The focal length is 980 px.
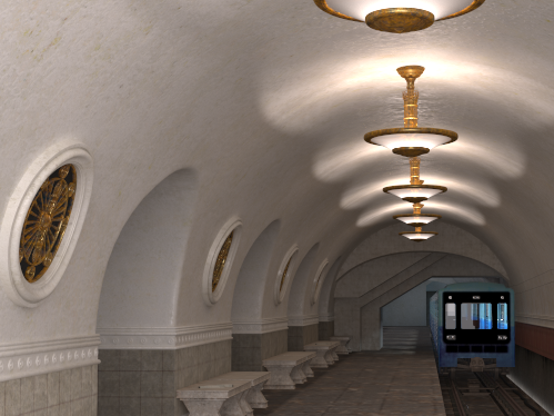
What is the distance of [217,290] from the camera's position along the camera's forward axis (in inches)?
520

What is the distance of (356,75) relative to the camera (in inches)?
417

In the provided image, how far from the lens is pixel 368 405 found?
14359mm

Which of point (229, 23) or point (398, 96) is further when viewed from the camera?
point (398, 96)

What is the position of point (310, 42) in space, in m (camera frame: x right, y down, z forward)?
(0.31, -1.49, 8.97)

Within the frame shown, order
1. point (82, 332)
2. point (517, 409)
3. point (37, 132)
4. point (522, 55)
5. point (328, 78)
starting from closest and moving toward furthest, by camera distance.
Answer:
point (37, 132) → point (82, 332) → point (522, 55) → point (328, 78) → point (517, 409)

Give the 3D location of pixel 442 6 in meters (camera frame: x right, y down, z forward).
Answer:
(0.94, -1.14, 5.56)

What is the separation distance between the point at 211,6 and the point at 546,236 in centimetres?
1228

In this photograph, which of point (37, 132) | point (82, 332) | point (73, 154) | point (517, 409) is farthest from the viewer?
point (517, 409)

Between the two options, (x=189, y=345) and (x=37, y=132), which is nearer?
(x=37, y=132)

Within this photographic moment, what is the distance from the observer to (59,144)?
22.5 ft

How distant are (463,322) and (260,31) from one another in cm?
2076

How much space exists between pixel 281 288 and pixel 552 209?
231 inches

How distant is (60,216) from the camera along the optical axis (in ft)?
25.1

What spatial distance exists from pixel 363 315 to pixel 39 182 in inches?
1019

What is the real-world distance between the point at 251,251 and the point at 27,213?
33.9ft

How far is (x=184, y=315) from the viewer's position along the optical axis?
11.8 metres

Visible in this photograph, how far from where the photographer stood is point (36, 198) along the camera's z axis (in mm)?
6846

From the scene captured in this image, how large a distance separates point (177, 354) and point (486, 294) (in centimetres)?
1767

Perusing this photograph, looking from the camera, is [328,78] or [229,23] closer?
[229,23]

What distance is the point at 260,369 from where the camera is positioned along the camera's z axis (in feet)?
56.3

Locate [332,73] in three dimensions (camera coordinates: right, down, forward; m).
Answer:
(0.58, -1.39, 10.27)

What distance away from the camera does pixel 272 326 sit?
1851 centimetres
